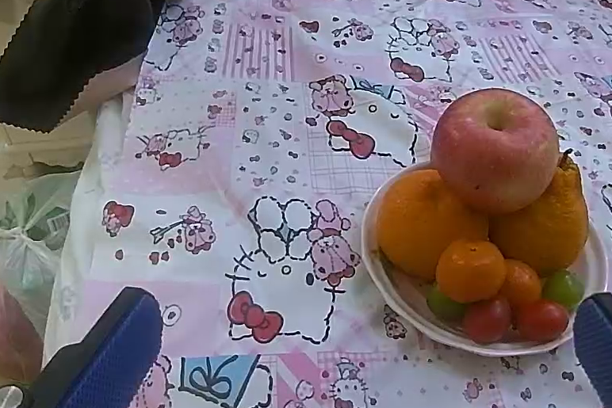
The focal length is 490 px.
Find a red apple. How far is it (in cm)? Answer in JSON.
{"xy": [497, 148], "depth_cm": 27.9}
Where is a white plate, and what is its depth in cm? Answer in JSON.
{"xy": [404, 295], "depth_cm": 33.2}
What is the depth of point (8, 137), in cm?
87.1
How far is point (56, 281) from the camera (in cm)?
33.0
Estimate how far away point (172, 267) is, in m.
0.337
